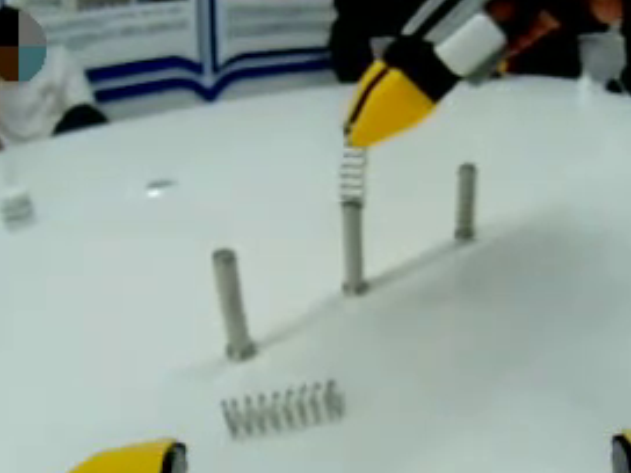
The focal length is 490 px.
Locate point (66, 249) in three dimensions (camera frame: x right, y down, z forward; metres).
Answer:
(-0.221, 0.013, 0.395)

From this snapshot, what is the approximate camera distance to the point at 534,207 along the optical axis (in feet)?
1.364

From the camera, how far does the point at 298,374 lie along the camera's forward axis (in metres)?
0.236

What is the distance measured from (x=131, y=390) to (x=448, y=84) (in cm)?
22.2

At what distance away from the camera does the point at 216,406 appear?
21.8cm

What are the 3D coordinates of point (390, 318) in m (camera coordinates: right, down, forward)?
(0.042, 0.047, 0.275)

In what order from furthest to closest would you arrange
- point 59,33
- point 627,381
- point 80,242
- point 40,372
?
point 59,33
point 80,242
point 40,372
point 627,381

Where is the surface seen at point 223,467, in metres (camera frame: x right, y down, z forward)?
(-0.040, 0.093, 0.183)

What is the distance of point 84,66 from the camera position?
1.909 metres

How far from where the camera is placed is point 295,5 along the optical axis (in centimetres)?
243.4

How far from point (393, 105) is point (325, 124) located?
1.929 feet

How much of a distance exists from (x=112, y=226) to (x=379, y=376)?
0.312 metres

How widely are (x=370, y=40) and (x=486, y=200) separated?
1.179 metres

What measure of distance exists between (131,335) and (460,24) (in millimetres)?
247

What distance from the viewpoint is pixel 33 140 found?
1.524 m

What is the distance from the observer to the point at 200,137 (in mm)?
775

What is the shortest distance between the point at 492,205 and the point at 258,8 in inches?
88.61

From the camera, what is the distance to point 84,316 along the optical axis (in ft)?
0.965

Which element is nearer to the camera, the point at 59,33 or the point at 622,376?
the point at 622,376

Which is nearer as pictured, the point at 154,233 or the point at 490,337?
the point at 490,337

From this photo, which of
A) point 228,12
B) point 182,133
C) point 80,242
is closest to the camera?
point 80,242

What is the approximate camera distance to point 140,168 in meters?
0.628

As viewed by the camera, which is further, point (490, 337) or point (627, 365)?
point (490, 337)
